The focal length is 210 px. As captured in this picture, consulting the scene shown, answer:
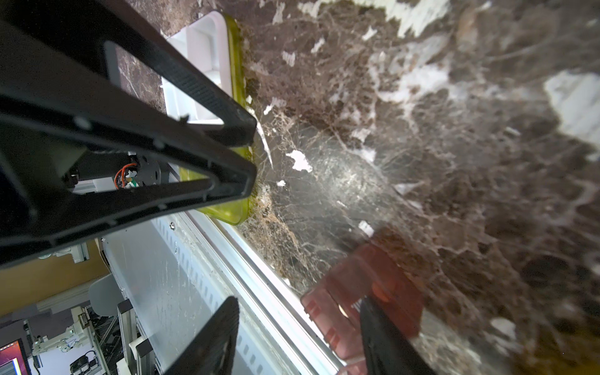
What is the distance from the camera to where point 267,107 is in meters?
0.140

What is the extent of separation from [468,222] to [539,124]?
0.126 ft

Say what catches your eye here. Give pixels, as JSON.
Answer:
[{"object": "part-open brown pillbox", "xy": [373, 275]}]

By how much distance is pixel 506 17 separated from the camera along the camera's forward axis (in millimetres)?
69

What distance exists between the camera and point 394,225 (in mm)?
105

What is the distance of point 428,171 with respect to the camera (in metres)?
0.092

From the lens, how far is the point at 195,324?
0.295 metres

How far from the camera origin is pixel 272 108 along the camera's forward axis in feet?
0.451

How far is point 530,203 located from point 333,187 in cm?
7.8

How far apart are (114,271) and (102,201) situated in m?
0.758

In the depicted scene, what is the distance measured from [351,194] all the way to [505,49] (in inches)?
3.01

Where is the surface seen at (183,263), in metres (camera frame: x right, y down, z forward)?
(-0.150, 0.092, 0.276)

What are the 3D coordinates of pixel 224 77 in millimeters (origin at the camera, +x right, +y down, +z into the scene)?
(-48, -68, 138)

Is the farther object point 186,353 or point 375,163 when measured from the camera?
point 375,163

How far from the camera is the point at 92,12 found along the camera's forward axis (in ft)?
0.228

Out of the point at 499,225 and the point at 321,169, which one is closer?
the point at 499,225

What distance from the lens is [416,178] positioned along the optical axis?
0.095 meters

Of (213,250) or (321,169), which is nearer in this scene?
(321,169)
